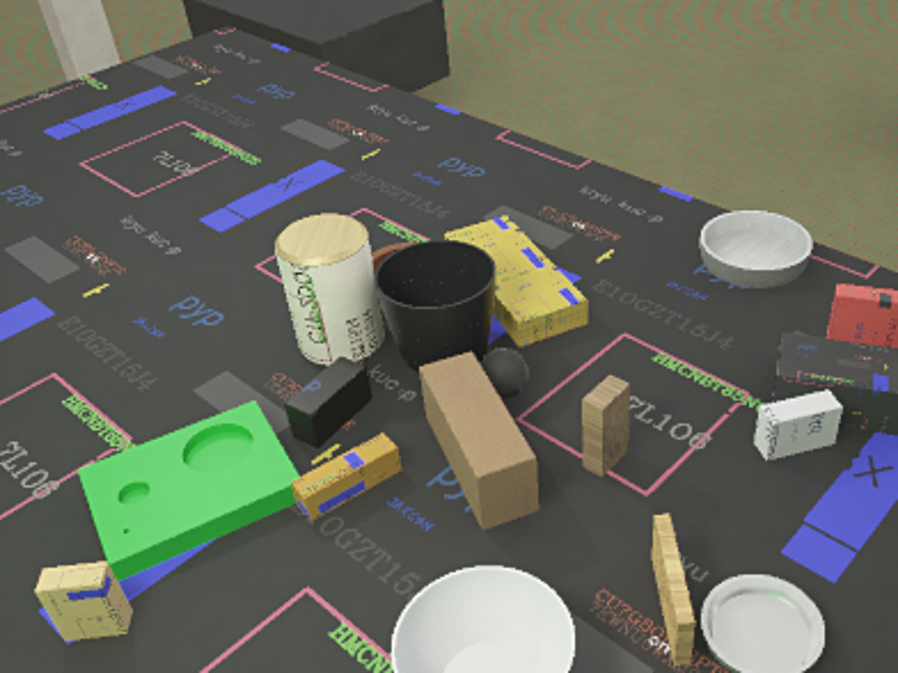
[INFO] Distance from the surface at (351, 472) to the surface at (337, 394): 7.8cm
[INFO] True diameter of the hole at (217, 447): 5.1cm
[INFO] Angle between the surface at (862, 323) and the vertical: 0 deg
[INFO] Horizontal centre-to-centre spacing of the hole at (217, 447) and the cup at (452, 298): 20.5cm
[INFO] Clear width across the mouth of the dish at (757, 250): 9.7cm
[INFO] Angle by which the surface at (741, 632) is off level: 0 deg
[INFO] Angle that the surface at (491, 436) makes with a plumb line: 90 deg
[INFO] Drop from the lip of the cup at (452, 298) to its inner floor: 7.8cm
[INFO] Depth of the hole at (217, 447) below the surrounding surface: 1.0cm
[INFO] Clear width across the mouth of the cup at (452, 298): 9.4cm
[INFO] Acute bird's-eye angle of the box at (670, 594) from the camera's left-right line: 90 deg
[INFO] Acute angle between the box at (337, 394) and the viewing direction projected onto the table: 40 deg
